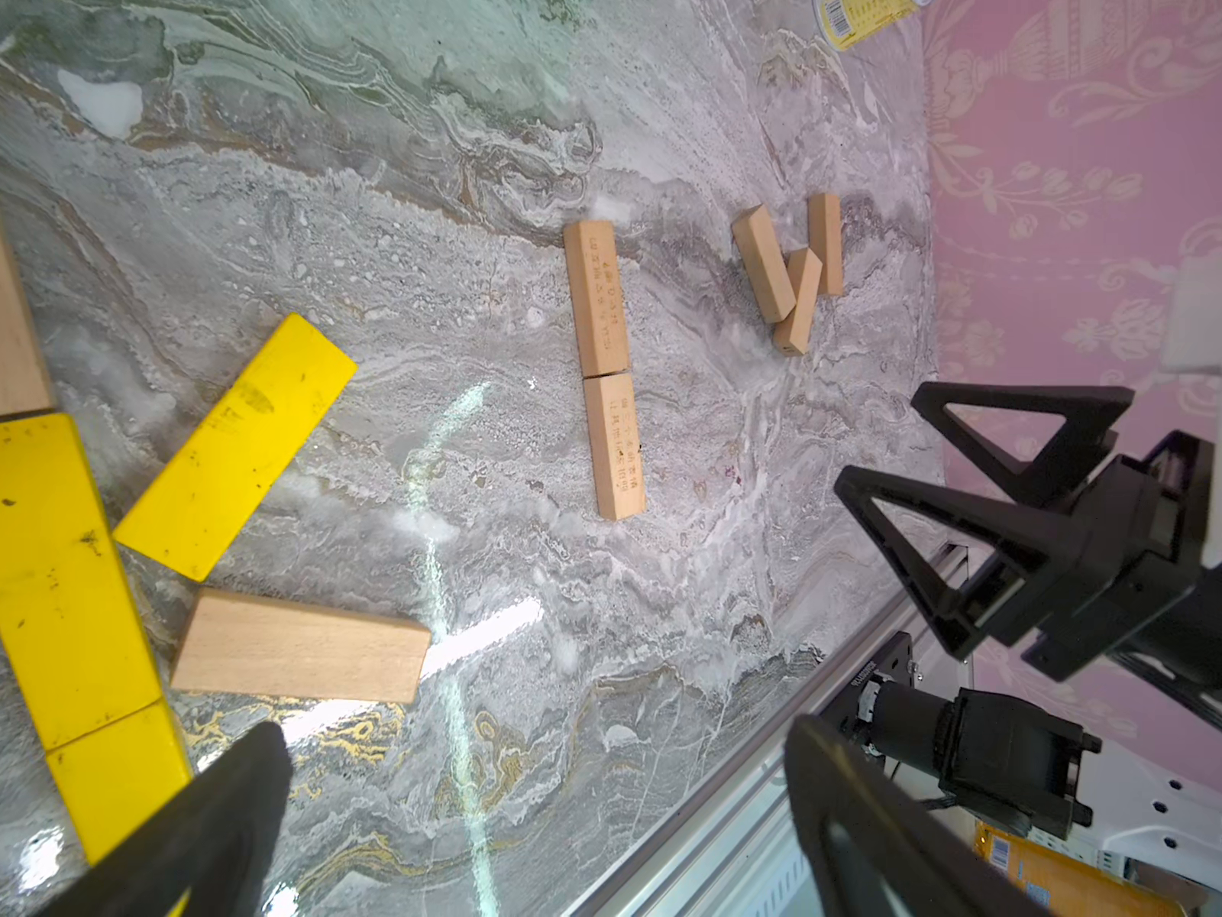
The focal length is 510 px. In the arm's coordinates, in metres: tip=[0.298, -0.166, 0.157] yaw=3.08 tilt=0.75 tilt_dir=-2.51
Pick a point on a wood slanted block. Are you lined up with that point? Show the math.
Wood slanted block: at (304, 648)
Going straight down, the gripper lands at: (333, 576)
Error right in the picture ~ -0.014 m
Error up in the picture ~ -0.020 m
Picture right, in the arm's axes = (cos(yaw), sin(yaw)) = (cos(3.08), sin(3.08)) = (-0.998, 0.062)
Picture up, in the arm's axes = (-sin(yaw), cos(yaw)) = (-0.062, -0.998)
Move = error right * picture right + error up * picture up = -0.014 * (-0.998, 0.062) + (-0.020) * (-0.062, -0.998) = (0.015, 0.019) m
New position = tip + move = (0.298, -0.166) + (0.015, 0.019) = (0.313, -0.147) m
Length of the move = sqrt(0.015**2 + 0.019**2) = 0.024 m
Lined up (within 0.02 m)? 0.024 >= 0.02, so no
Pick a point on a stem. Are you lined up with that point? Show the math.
Stem: at (42, 572)
Going straight down, the gripper lands at: (333, 576)
Error right in the picture ~ -0.085 m
Error up in the picture ~ 0.017 m
Picture right, in the arm's axes = (cos(yaw), sin(yaw)) = (cos(3.08), sin(3.08)) = (-0.998, 0.062)
Picture up, in the arm's axes = (-sin(yaw), cos(yaw)) = (-0.062, -0.998)
Move = error right * picture right + error up * picture up = -0.085 * (-0.998, 0.062) + 0.017 * (-0.062, -0.998) = (0.084, -0.022) m
New position = tip + move = (0.298, -0.166) + (0.084, -0.022) = (0.382, -0.188) m
Length of the move = sqrt(0.084**2 + (-0.022)**2) = 0.087 m
Lined up (within 0.02 m)? 0.087 >= 0.02, so no
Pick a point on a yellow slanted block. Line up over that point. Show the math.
Yellow slanted block: at (236, 449)
Going straight down, the gripper lands at: (333, 576)
Error right in the picture ~ -0.035 m
Error up in the picture ~ 0.050 m
Picture right, in the arm's axes = (cos(yaw), sin(yaw)) = (cos(3.08), sin(3.08)) = (-0.998, 0.062)
Picture up, in the arm's axes = (-sin(yaw), cos(yaw)) = (-0.062, -0.998)
Move = error right * picture right + error up * picture up = -0.035 * (-0.998, 0.062) + 0.050 * (-0.062, -0.998) = (0.032, -0.052) m
New position = tip + move = (0.298, -0.166) + (0.032, -0.052) = (0.330, -0.218) m
Length of the move = sqrt(0.032**2 + (-0.052)**2) = 0.061 m
Lined up to begin with (within 0.02 m)? 0.061 >= 0.02, so no
